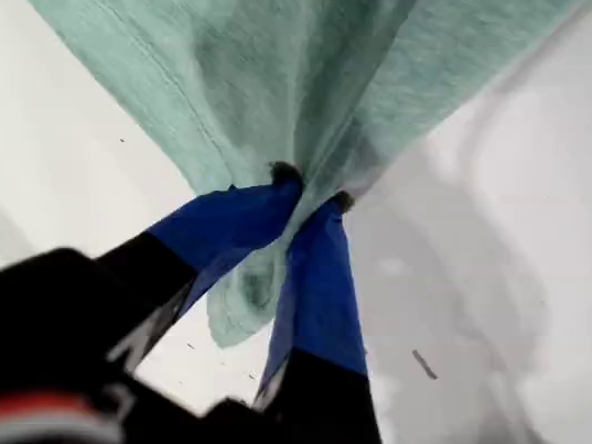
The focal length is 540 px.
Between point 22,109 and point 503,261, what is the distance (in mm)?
184

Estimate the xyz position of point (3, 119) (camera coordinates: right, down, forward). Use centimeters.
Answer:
(-11.6, -4.1, 21.9)

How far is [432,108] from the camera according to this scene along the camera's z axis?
0.14m

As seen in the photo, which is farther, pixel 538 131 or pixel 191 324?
pixel 191 324

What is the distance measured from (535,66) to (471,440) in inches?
6.31

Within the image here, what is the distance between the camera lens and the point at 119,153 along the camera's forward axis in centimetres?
20.4

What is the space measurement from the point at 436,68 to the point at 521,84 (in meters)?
0.02

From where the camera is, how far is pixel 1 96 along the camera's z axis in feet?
0.69

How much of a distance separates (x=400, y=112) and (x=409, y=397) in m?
0.13

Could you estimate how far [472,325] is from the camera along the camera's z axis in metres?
0.19

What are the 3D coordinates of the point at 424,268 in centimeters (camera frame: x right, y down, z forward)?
(4.3, 1.6, 18.0)

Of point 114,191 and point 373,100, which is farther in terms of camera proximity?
point 114,191

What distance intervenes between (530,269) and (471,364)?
0.05m

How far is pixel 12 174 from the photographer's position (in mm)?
238

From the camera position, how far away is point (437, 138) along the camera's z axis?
0.15 metres

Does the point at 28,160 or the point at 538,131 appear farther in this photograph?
the point at 28,160

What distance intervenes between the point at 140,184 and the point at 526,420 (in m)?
0.17

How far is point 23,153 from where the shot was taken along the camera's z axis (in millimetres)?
226

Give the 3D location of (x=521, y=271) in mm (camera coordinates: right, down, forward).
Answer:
(70, 15, 168)

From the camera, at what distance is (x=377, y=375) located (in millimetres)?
222

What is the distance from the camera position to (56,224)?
248 millimetres
